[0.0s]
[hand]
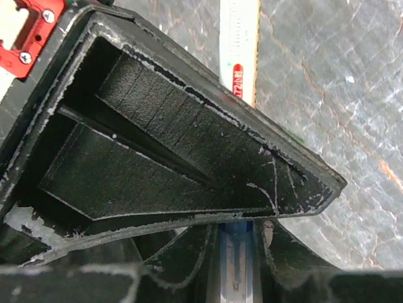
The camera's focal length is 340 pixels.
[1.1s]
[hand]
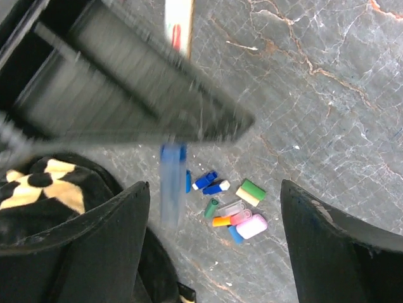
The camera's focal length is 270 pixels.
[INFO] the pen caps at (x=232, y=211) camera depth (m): 0.365
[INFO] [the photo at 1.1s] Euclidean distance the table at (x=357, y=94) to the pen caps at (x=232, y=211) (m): 0.209
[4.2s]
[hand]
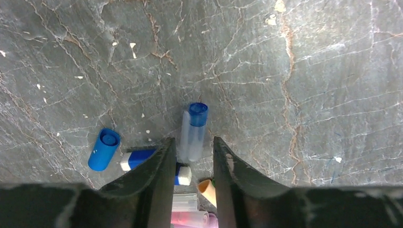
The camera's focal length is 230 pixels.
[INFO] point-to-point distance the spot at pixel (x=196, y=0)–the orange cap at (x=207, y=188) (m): 0.129
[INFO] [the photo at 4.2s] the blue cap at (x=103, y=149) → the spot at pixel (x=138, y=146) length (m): 0.025
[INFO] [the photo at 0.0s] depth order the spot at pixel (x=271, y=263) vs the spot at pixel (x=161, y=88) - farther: spot at pixel (x=161, y=88)
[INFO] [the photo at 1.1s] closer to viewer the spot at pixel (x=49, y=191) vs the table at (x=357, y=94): table at (x=357, y=94)
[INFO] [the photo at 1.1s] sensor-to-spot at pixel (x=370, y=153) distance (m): 0.253
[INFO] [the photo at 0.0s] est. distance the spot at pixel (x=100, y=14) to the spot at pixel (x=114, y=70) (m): 0.018
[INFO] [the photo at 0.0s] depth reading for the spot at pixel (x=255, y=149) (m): 0.098
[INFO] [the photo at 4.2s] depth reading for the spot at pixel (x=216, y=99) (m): 0.139
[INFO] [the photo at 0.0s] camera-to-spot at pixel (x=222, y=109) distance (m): 0.093
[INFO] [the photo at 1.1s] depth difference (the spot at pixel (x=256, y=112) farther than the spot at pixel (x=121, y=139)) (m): 0.183
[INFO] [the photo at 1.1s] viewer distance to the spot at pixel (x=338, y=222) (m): 0.086
